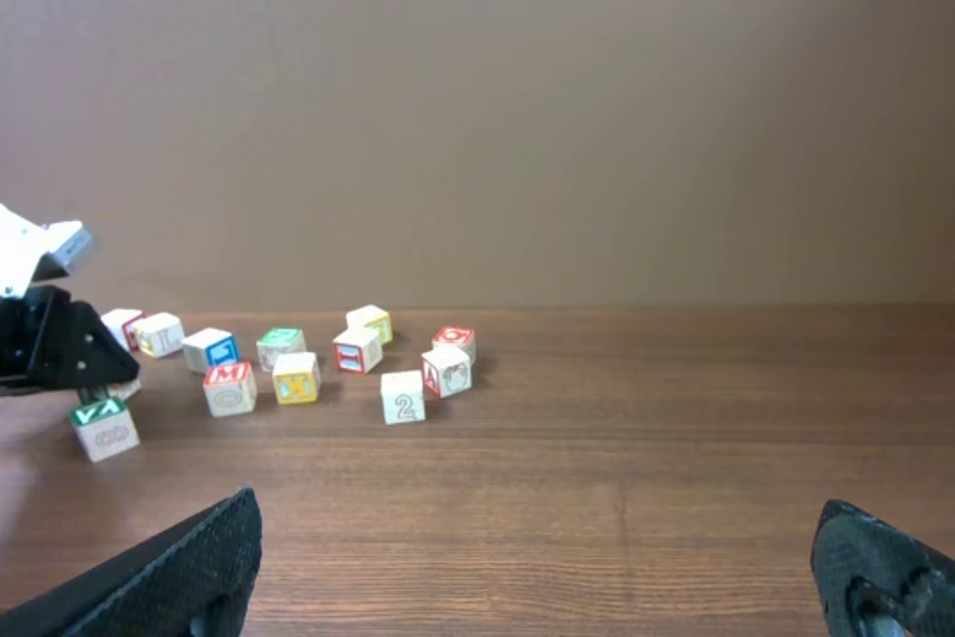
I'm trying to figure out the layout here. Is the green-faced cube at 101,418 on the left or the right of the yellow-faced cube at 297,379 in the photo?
Left

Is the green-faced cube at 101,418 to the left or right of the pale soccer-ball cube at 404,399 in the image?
Left

